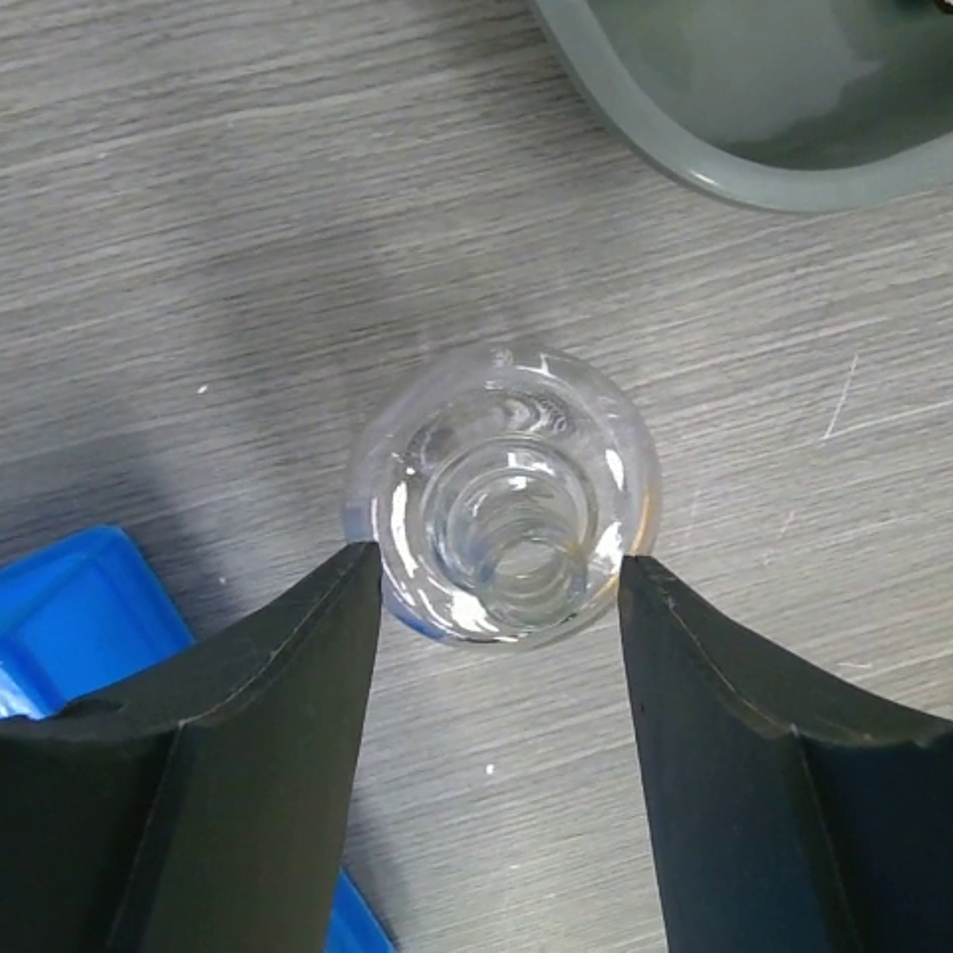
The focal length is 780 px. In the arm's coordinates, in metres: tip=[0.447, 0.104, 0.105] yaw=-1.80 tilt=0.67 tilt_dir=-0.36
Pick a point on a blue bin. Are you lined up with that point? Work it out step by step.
Blue bin: pixel (78, 616)
Going straight down, the gripper lands at: (496, 569)
Error right in the picture ~ -0.097 m
Error up in the picture ~ -0.024 m
Picture right, in the arm's axes = (cos(yaw), sin(yaw)) = (cos(-1.80), sin(-1.80)) = (-0.227, -0.974)
Picture up, in the arm's axes = (-sin(yaw), cos(yaw)) = (0.974, -0.227)
Move = error right * picture right + error up * picture up = -0.097 * (-0.227, -0.974) + (-0.024) * (0.974, -0.227) = (-0.001, 0.100) m
Goal = tip + move = (0.447, 0.104) + (-0.001, 0.100) = (0.446, 0.204) m
Length of the move = sqrt((-0.001)**2 + 0.100**2) = 0.100 m
Lined up (within 0.02 m)? 0.100 >= 0.02, so no
